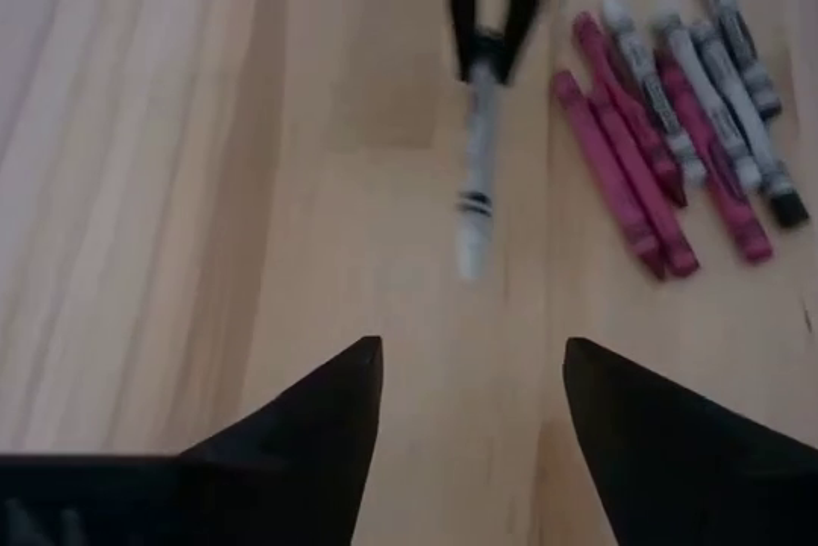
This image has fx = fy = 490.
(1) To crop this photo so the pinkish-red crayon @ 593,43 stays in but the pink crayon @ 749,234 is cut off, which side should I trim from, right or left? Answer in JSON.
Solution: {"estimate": "right"}
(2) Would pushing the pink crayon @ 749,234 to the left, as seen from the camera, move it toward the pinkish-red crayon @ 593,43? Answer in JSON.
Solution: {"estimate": "yes"}
